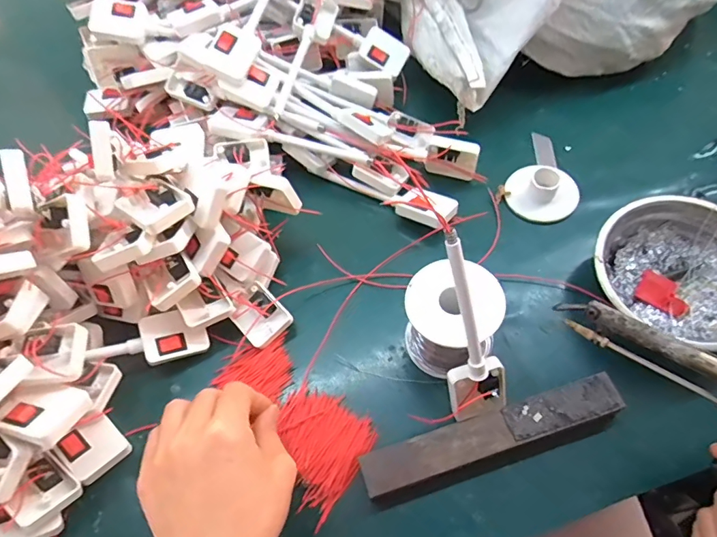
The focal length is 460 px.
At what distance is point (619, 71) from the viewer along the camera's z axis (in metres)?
0.51

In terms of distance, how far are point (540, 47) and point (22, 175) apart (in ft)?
1.58

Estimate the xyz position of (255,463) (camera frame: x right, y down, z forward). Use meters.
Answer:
(-0.055, 0.104, 0.239)

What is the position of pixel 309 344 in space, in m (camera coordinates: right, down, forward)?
(-0.041, 0.065, 0.382)

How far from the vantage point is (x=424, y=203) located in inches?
15.97

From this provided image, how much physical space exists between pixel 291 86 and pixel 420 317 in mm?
277

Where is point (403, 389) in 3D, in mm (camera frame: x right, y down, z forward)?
(34, 93, 345)

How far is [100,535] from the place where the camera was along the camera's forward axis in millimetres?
305

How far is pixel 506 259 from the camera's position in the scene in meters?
0.40

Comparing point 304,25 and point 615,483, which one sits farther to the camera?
point 304,25

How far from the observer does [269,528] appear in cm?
23.4

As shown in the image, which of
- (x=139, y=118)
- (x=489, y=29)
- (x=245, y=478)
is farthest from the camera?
(x=139, y=118)

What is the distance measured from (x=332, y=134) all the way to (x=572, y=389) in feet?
1.01

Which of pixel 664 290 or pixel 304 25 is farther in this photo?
pixel 304 25

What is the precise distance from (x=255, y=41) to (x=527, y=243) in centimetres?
31.1

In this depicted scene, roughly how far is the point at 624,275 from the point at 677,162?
0.496ft

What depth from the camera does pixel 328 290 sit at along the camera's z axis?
1.295 ft

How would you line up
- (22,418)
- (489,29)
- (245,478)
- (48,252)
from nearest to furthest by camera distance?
(245,478), (22,418), (48,252), (489,29)

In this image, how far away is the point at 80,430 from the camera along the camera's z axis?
329 mm

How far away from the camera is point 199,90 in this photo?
1.504ft

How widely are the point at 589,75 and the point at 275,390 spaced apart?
0.47 m

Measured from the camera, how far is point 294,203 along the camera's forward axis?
38.1cm

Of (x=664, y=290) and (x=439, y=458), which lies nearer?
(x=439, y=458)
